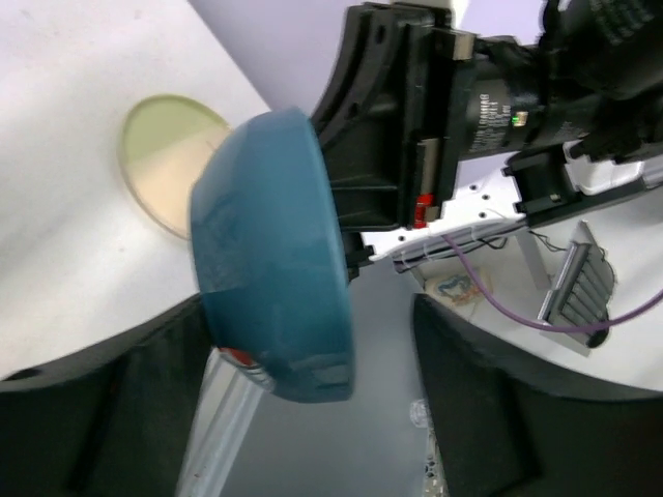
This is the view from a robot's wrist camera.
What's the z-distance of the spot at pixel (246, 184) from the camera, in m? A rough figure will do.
It's about 0.12m away.

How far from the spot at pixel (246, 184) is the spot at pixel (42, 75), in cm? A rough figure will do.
Just about 44cm.

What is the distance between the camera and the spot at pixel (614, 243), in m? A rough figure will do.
Its depth is about 0.83m.

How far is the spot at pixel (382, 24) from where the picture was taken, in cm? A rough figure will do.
Estimated at 17cm.

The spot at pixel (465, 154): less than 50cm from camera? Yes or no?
yes

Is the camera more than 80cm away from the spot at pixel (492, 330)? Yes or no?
yes

